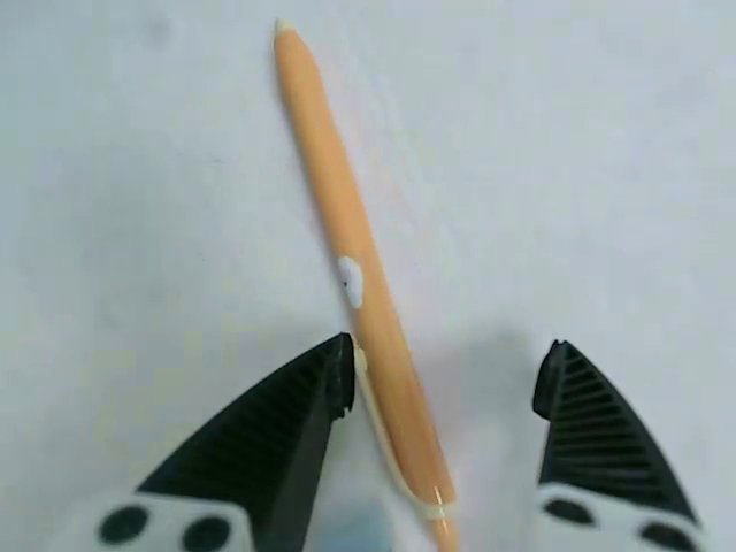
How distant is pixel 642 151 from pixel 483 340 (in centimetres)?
6.8

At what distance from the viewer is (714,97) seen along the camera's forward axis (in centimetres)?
14.1

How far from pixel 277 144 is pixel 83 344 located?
3.45 inches

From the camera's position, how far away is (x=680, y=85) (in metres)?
0.142

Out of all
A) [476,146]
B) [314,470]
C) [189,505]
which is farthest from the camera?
[476,146]

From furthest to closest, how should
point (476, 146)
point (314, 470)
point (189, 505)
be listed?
point (476, 146) → point (314, 470) → point (189, 505)

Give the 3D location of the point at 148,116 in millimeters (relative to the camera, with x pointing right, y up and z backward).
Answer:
(-73, 51, -165)

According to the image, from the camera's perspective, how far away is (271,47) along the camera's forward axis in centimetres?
16.0

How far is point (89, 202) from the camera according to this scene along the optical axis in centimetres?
16.6

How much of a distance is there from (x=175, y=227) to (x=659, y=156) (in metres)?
0.142

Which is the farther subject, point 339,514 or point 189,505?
point 339,514

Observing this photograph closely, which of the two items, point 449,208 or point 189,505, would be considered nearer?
point 189,505

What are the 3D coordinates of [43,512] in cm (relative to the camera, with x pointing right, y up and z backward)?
(-10.7, -7.5, -16.3)

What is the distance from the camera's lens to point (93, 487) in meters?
0.160

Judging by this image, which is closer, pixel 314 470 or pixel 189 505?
pixel 189 505

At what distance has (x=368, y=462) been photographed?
0.485 ft

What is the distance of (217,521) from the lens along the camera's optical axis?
73 millimetres

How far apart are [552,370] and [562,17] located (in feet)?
0.331

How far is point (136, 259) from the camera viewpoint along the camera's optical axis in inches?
6.40

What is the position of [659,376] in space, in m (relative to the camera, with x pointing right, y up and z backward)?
(0.074, -0.027, -0.138)

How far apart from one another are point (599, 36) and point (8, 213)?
0.192 m

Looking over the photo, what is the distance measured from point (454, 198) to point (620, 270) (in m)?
0.049

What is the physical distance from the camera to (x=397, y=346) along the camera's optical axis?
5.67 inches
